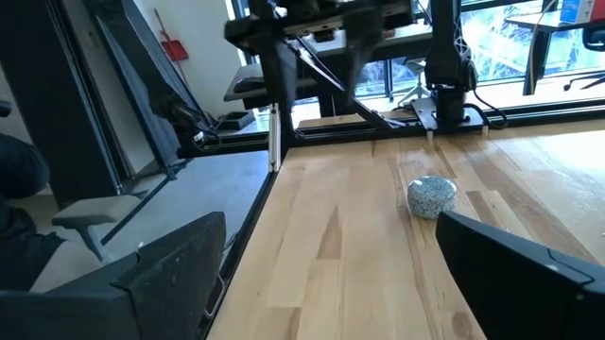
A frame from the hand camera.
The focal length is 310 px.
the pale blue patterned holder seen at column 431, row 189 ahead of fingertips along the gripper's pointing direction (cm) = 27.8
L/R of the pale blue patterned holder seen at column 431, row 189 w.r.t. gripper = right
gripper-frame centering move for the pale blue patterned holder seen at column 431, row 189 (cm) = right 15.3, then down 11.0
